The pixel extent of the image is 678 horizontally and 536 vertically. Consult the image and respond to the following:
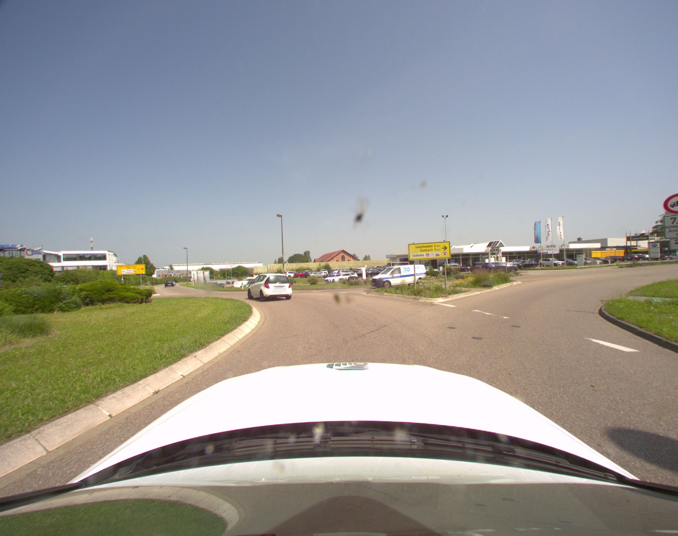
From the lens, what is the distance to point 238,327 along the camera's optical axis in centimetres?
627

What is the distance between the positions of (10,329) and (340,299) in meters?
11.1

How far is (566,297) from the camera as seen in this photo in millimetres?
11806

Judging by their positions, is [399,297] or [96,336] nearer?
[96,336]

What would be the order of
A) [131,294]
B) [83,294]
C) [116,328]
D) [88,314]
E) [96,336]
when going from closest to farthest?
[96,336]
[116,328]
[88,314]
[83,294]
[131,294]

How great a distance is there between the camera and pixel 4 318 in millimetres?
5873

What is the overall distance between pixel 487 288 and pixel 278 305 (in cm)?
1347

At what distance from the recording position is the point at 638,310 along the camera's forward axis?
7.48 metres

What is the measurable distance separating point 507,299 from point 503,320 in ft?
17.8

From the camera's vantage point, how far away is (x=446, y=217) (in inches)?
1599

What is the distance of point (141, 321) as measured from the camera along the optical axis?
24.1 feet

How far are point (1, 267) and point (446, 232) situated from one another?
58359 mm

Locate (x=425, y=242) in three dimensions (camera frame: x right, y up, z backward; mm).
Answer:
(4901, 1392, -15103)

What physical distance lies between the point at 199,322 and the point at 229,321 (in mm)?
798

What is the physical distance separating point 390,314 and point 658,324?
6.03 metres

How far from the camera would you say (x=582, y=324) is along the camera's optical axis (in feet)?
21.7

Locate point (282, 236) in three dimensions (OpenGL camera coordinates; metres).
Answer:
(-6.86, 3.29, -28.28)

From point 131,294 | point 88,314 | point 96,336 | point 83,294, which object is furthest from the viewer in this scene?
point 131,294

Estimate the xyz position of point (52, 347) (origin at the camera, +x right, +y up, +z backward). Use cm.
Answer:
(-535, -147, -467)

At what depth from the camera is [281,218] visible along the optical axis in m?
28.4

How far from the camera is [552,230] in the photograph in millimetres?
40387

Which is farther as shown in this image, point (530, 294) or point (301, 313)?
point (530, 294)
